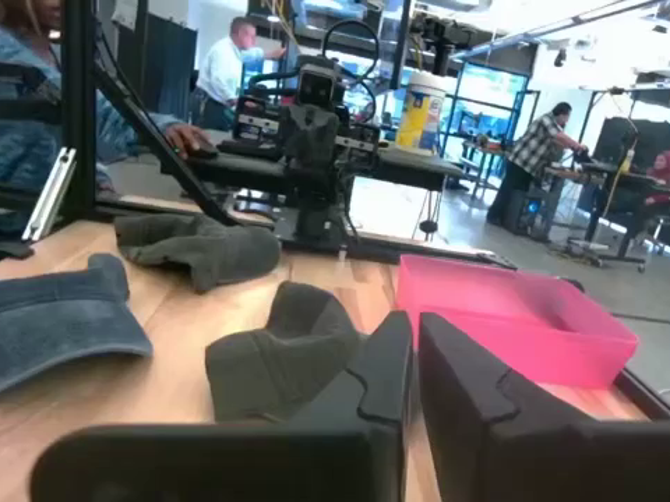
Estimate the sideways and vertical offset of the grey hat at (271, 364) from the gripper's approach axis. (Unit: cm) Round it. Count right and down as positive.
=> (-9, 16)
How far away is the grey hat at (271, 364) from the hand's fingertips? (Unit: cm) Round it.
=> 28
